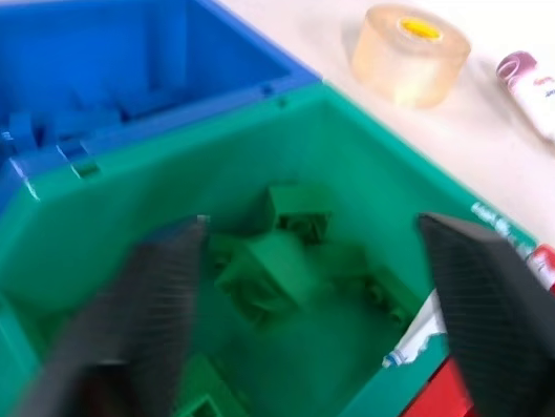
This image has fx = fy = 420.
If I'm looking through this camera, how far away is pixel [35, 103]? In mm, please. Roughly 239 mm.
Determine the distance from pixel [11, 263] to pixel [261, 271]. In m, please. roughly 0.096 m
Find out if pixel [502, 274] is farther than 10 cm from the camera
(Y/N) N.
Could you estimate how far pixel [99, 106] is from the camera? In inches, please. It's roughly 10.5 in from the lens.
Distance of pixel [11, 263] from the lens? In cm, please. It's roughly 13.7 cm from the lens.
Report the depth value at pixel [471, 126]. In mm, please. About 389 mm.
